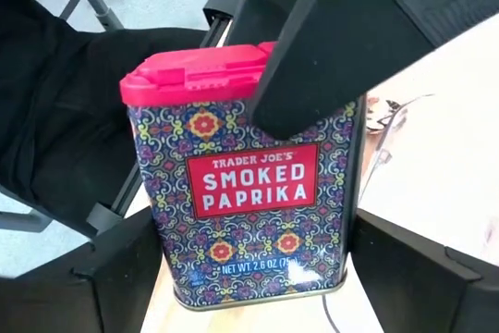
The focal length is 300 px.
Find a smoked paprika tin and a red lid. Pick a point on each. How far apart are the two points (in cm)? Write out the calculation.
Smoked paprika tin: at (252, 193), depth ≈ 8.6 cm
Red lid: at (212, 74), depth ≈ 7.4 cm
Difference in the image plane ≈ 3.2 cm
Depth difference = 8.6 - 7.4 = 1.2 cm
Distance = √(difference in the image plane² + depth difference²) = √(3.2² + 1.2²) = 3.4 cm
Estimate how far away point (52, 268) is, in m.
0.06
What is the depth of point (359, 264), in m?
0.10
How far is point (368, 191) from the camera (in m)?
0.29
